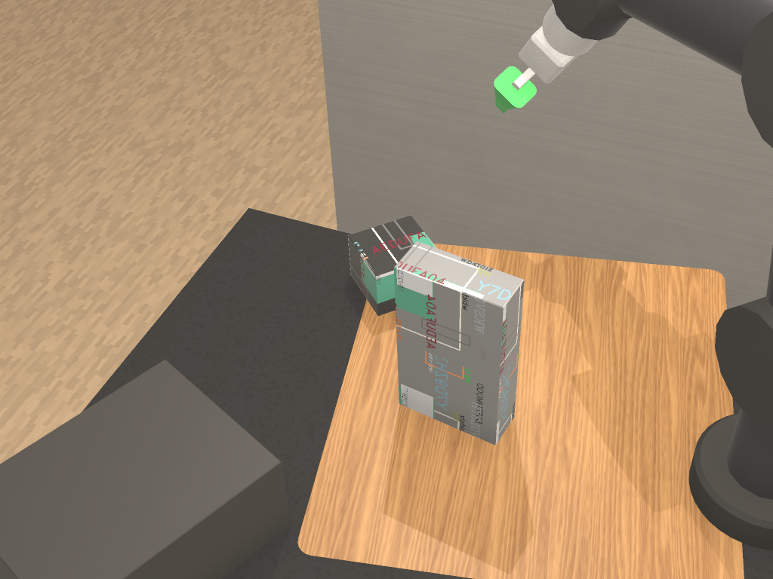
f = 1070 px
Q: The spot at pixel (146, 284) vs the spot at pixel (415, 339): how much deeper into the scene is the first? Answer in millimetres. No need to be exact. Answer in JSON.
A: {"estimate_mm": 1520}
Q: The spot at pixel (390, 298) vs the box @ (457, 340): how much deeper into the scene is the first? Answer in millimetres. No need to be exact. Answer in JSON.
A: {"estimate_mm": 173}
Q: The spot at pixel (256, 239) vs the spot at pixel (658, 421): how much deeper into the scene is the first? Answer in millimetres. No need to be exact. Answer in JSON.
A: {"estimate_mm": 199}
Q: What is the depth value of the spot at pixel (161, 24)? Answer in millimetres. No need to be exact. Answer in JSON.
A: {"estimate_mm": 3272}
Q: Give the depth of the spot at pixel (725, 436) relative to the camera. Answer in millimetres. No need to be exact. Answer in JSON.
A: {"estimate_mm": 879}
